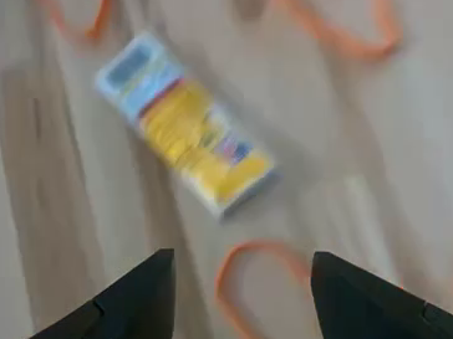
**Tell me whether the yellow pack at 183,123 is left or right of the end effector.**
Should be left.

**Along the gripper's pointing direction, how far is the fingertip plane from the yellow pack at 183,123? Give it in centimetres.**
Around 9.7 centimetres forward.

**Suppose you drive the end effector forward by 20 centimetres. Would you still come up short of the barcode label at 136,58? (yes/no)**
No

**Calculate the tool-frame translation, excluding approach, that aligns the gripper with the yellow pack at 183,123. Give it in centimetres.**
The alignment correction needed for the yellow pack at 183,123 in the gripper's own frame is 2.1 centimetres left and 2.7 centimetres up.

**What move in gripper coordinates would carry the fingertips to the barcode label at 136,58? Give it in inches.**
You'd move 1.8 inches left, 2.2 inches up and 4.6 inches forward.

